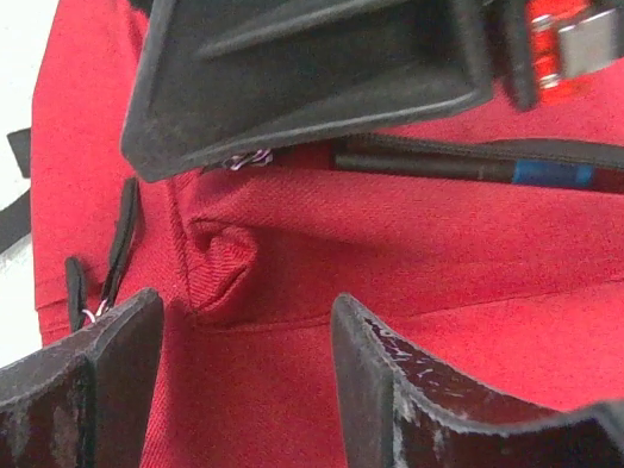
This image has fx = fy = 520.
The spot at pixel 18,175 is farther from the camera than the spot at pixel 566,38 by 21.7 cm.
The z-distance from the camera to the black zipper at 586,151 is 19.8 cm.
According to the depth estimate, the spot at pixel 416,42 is 9.7 cm from the camera.
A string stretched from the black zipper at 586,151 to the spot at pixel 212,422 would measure 16.8 cm.
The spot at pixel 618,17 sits 7.6 cm from the camera.
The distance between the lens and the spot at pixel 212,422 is 17.8 cm.
